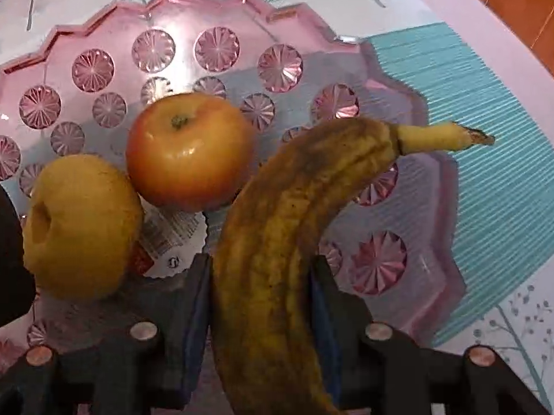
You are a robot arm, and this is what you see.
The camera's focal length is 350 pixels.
Q1. Can you estimate how wide the apple at (188,150) actually is in mm? Answer in JSON.
A1. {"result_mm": 63}

Q2. Distance from camera: which is greater, the banana at (287,266) or the apple at (188,150)? Answer in JSON.
A2. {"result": "apple"}

Q3. Determine the distance from the banana at (287,266) to the apple at (188,150). Report lengths in mm. Answer in JSON.
A3. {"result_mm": 75}

